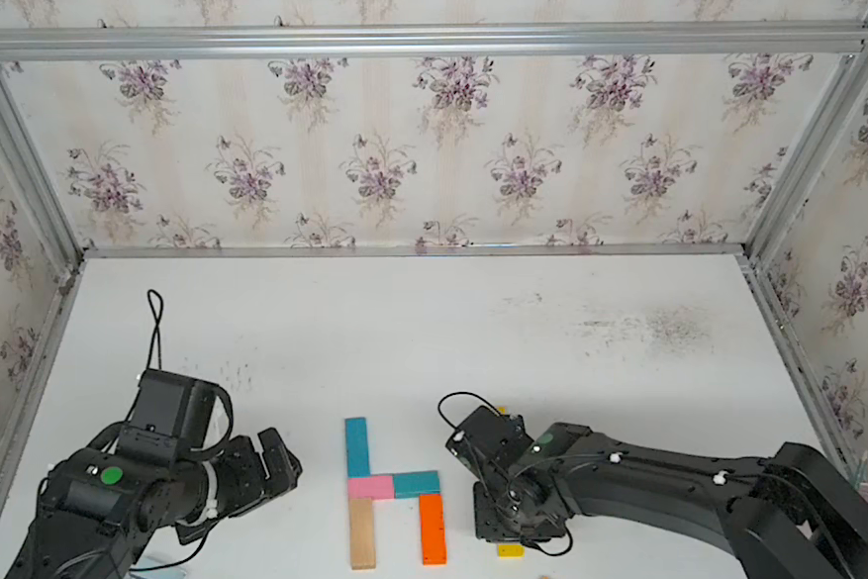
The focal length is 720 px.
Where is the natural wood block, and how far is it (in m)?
(361, 520), 0.916 m
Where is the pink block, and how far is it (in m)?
(374, 487), 0.942 m
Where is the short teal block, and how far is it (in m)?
(408, 485), 0.942 m
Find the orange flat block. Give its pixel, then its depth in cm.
(434, 551), 89.1 cm
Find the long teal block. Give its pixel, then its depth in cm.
(358, 464), 96.9 cm
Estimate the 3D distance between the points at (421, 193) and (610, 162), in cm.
30.5
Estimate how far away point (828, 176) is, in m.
1.108
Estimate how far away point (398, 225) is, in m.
1.240
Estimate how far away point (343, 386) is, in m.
1.057
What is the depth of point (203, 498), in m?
0.638
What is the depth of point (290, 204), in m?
1.202
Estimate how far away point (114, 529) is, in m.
0.502
